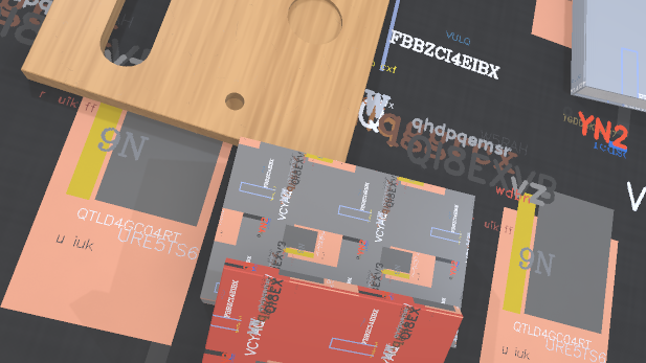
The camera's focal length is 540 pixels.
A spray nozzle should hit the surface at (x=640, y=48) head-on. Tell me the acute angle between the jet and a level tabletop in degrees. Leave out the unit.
90
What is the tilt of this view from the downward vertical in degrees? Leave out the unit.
19
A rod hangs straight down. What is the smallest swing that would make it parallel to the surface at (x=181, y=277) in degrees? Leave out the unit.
90
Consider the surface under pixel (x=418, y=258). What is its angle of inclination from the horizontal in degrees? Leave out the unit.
0
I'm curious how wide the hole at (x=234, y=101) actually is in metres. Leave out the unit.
0.01
